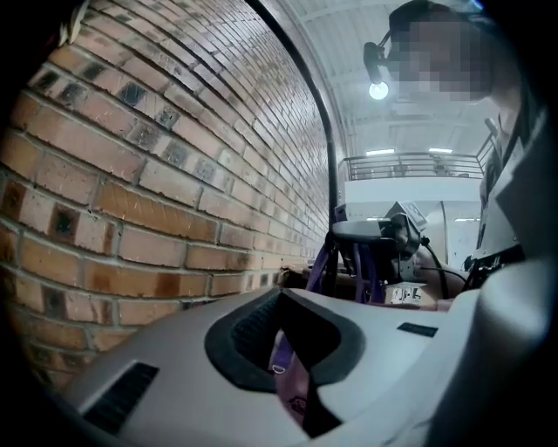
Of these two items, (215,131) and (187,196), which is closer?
(187,196)

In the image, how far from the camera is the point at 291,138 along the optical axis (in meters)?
0.608

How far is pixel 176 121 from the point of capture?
0.604 ft

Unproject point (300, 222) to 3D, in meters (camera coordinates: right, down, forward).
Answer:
(0.108, -0.006, 0.691)

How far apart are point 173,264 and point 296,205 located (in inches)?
21.49

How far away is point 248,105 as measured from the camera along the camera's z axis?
13.49 inches

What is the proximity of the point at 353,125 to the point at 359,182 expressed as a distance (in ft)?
8.589

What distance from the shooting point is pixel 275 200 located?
19.23 inches

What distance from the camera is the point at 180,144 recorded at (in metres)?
0.201

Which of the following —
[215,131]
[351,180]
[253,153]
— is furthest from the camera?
[351,180]

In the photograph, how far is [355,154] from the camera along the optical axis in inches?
192.06

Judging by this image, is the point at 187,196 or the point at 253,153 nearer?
the point at 187,196

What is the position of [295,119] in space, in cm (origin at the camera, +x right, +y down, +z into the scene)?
(8.8, -60.5, 64.6)

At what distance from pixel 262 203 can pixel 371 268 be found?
0.346 m

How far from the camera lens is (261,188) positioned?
1.387 feet

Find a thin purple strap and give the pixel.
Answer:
(284,361)

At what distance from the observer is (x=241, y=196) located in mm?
348

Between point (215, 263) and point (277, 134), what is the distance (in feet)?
1.762
